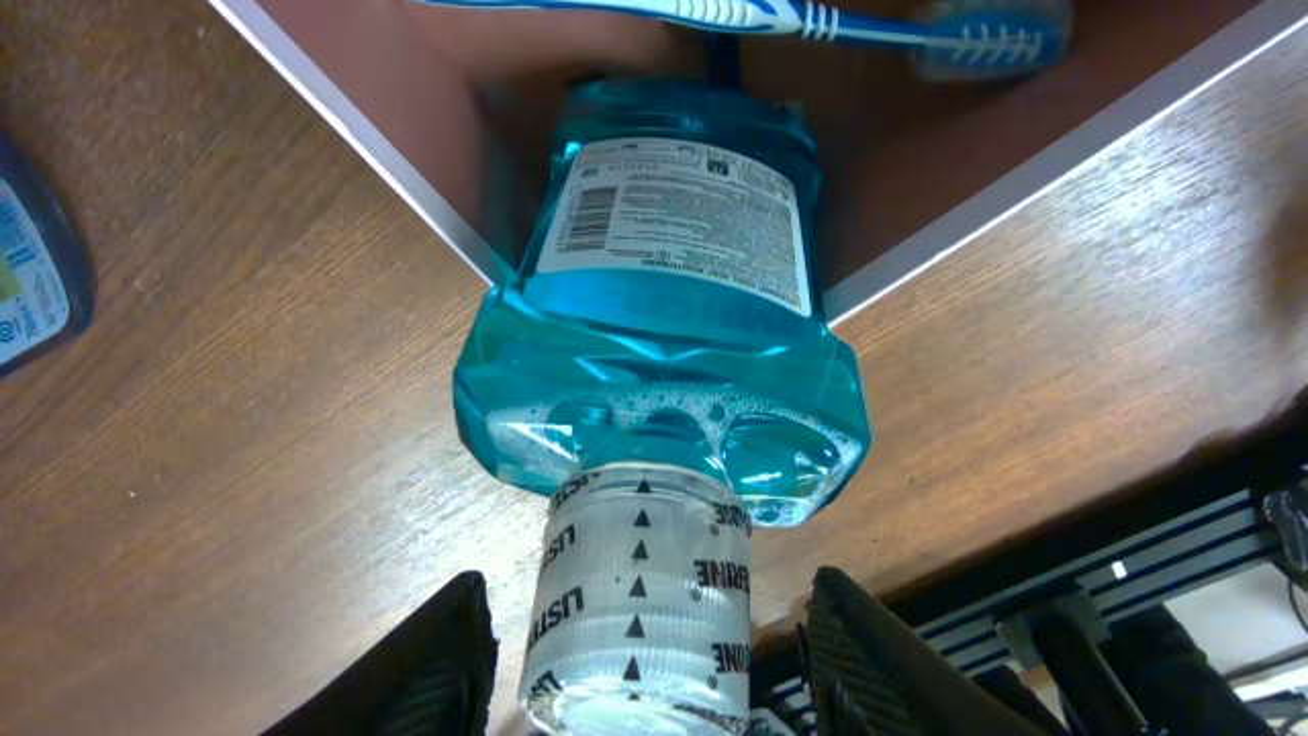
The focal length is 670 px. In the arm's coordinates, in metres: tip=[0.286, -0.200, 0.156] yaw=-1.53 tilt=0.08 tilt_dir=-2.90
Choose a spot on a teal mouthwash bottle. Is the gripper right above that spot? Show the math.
Teal mouthwash bottle: pixel (661, 389)
Where the gripper would land: (647, 227)
Error right in the picture ~ 0.003 m
Error up in the picture ~ 0.015 m, ignoring height (the point only appears below the landing spot because of the viewpoint)
Picture right, in the arm's axes = (cos(yaw), sin(yaw)) = (cos(-1.53), sin(-1.53)) = (0.041, -0.999)
Picture up, in the arm's axes = (-sin(yaw), cos(yaw)) = (0.999, 0.041)
Move = error right * picture right + error up * picture up = 0.003 * (0.041, -0.999) + 0.015 * (0.999, 0.041) = (0.015, -0.002) m
New position = tip + move = (0.286, -0.200) + (0.015, -0.002) = (0.301, -0.202) m
Distance to move = sqrt(0.015**2 + (-0.002)**2) = 0.015 m
Lined up (within 0.02 m)? 0.015 < 0.02, so yes
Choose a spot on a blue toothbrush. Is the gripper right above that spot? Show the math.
Blue toothbrush: pixel (977, 39)
Where the gripper would land: (647, 227)
Error right in the picture ~ 0.083 m
Error up in the picture ~ 0.066 m
Picture right, in the arm's axes = (cos(yaw), sin(yaw)) = (cos(-1.53), sin(-1.53)) = (0.041, -0.999)
Picture up, in the arm's axes = (-sin(yaw), cos(yaw)) = (0.999, 0.041)
Move = error right * picture right + error up * picture up = 0.083 * (0.041, -0.999) + 0.066 * (0.999, 0.041) = (0.069, -0.080) m
New position = tip + move = (0.286, -0.200) + (0.069, -0.080) = (0.355, -0.280) m
Distance to move = sqrt(0.069**2 + (-0.080)**2) = 0.106 m
Lined up (within 0.02 m)? 0.106 >= 0.02, so no
